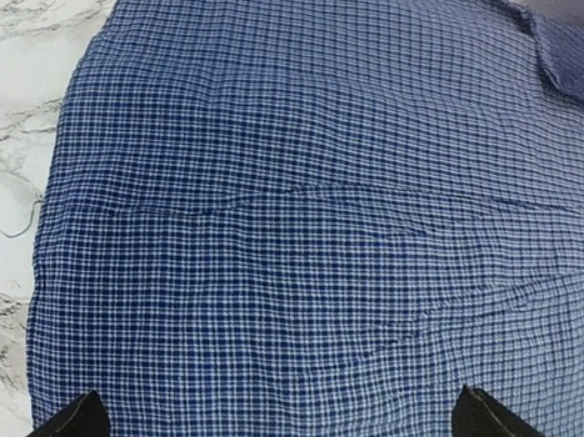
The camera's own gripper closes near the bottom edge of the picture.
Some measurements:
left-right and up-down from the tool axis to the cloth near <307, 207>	18 mm right, 29 mm down
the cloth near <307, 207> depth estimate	273 mm
